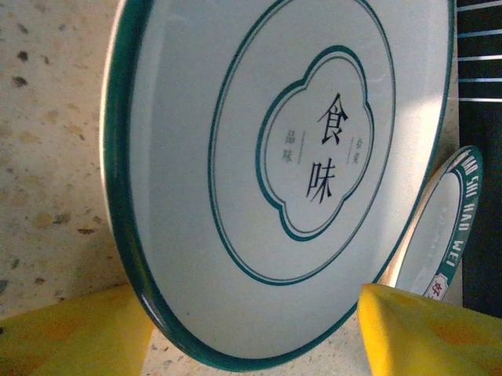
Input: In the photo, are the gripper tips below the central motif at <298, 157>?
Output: Yep
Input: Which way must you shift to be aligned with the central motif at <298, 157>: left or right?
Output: right
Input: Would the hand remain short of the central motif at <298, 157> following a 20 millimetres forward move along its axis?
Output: Yep
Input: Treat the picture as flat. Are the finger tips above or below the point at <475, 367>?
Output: Above
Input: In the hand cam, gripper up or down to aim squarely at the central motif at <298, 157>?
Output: up
